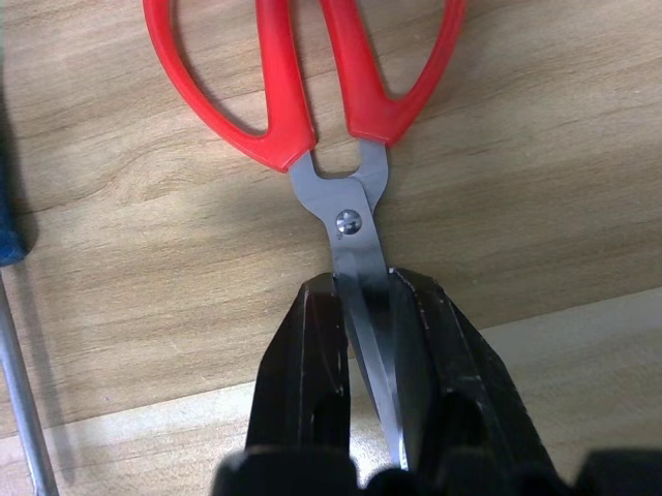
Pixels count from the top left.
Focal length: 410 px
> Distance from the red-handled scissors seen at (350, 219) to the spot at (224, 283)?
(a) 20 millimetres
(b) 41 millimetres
(b) 41 millimetres
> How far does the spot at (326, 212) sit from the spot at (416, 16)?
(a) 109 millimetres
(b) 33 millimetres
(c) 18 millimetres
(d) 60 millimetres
(d) 60 millimetres
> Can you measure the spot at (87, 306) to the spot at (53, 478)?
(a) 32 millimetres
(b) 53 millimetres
(b) 53 millimetres
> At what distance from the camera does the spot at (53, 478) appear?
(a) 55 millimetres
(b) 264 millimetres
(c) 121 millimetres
(c) 121 millimetres
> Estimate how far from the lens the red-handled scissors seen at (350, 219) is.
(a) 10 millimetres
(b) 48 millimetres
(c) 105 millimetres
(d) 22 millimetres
(c) 105 millimetres
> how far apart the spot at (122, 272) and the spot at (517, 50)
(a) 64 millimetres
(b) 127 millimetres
(b) 127 millimetres
